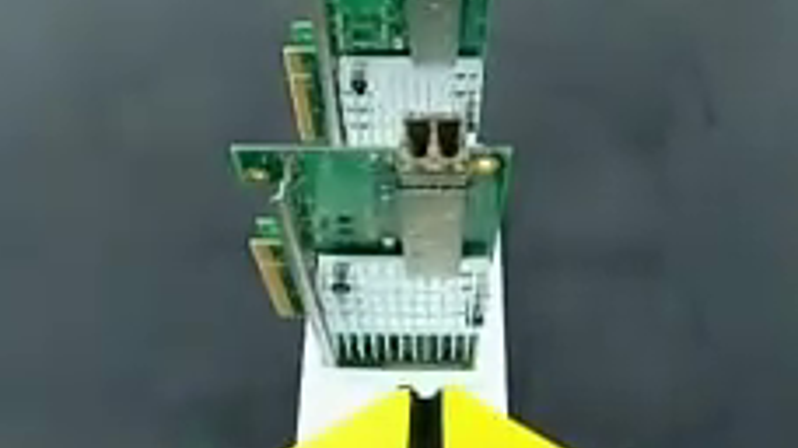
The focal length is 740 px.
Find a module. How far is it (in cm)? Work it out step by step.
Location: (372, 239)
Edge pixels: (253, 243), (498, 243)
Span in pixels = 498 - 253 = 245 px
Actual span ≈ 6.8 cm
Depth = focal length · actual span / span in pixels = 740 · 6.8 / 245 = 20.5 cm
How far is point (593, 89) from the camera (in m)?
0.371
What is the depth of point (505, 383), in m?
0.278
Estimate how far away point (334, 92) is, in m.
0.257
